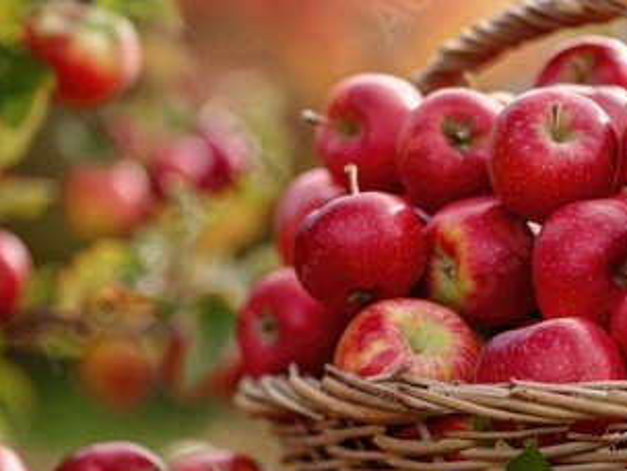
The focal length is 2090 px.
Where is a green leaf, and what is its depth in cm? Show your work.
Position in the image: (15, 100)
Edges: (11, 164), (19, 48)
Apparent size = √((19 − 11)² + (164 − 48)²) = 116 px
True size ≈ 7.1 cm
Depth = focal length × true size ÷ apparent size = 2090 × 7.1 ÷ 116 = 127.9 cm
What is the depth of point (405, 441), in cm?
99.7
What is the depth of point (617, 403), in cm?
92.3
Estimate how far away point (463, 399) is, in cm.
95.9
